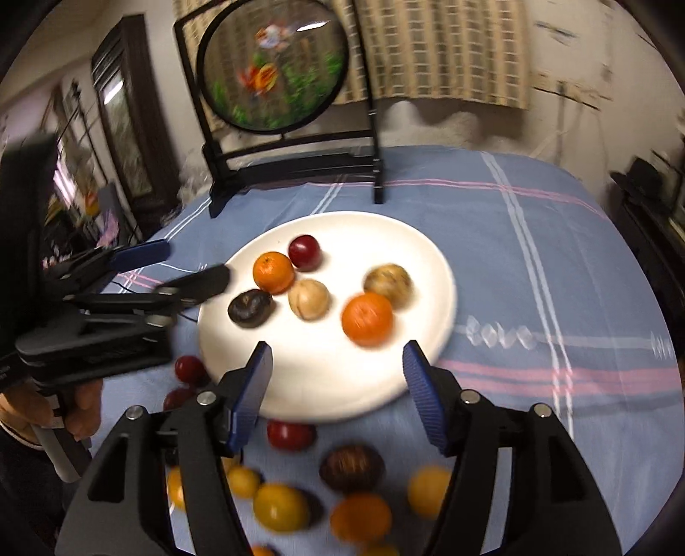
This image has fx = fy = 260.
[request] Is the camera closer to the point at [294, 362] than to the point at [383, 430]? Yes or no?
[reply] No
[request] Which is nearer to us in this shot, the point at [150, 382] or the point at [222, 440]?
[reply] The point at [222, 440]
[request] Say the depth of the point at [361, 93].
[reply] 30.3 in
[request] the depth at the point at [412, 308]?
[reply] 9.5 in
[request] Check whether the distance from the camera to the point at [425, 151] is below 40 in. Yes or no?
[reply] Yes
